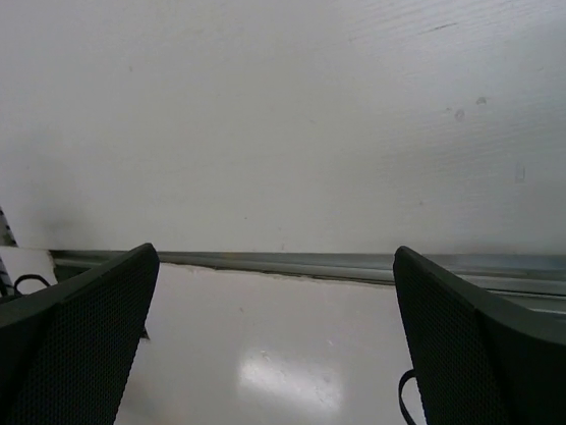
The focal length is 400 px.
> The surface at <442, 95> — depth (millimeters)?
255 mm
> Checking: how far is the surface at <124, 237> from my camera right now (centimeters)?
51.9 cm
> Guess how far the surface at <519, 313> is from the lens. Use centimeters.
8.5 cm
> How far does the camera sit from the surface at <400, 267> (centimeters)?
14.2 cm
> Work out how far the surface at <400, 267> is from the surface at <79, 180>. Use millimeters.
500 mm
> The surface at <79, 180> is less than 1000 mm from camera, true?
Yes
